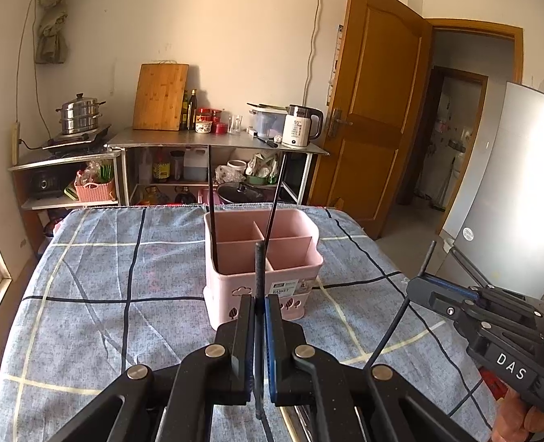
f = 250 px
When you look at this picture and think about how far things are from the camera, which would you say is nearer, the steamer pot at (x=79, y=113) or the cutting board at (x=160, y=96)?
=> steamer pot
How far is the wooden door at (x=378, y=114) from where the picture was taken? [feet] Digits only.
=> 4.8
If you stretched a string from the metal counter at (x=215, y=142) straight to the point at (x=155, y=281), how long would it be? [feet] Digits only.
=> 3.2
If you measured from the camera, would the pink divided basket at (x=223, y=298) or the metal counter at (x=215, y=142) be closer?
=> pink divided basket
